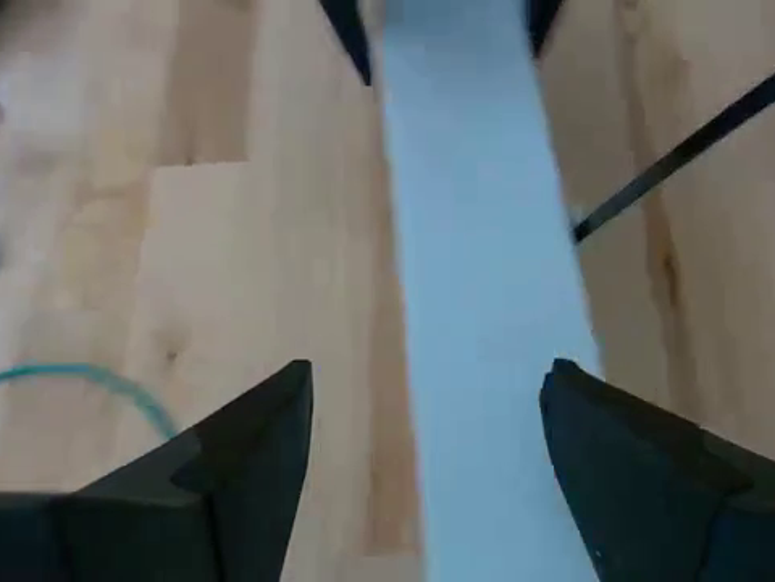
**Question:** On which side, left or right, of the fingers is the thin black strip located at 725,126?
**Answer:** right

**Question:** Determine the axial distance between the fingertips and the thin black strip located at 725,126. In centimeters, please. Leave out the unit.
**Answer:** 13.3

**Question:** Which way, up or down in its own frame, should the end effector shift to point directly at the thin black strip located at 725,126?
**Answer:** up

